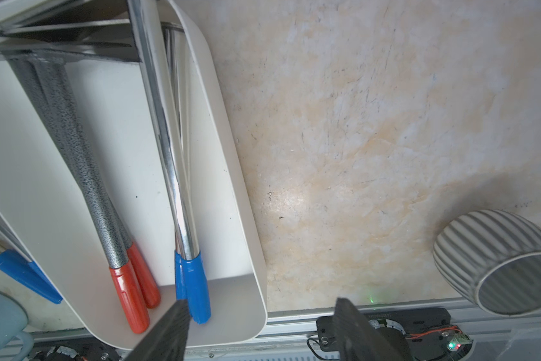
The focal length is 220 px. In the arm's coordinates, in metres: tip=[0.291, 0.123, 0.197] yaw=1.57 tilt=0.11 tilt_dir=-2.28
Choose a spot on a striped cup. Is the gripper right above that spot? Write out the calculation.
Striped cup: pixel (499, 263)
Spot straight below the gripper: (277, 160)
Gap right in the picture ≈ 0.215 m
Gap up in the picture ≈ -0.063 m
Picture right, in the arm's axes = (cos(yaw), sin(yaw)) = (cos(1.57), sin(1.57)) = (0.001, 1.000)
Picture up, in the arm's axes = (-sin(yaw), cos(yaw)) = (-1.000, 0.001)
Move = gap right * picture right + gap up * picture up = 0.215 * (0.001, 1.000) + (-0.063) * (-1.000, 0.001) = (0.063, 0.215) m
New position = tip + move = (0.291, 0.123) + (0.063, 0.215) = (0.354, 0.338) m
Distance to move = sqrt(0.063^2 + 0.215^2) = 0.224 m
Lined up (within 0.02 m)? 0.224 >= 0.02, so no
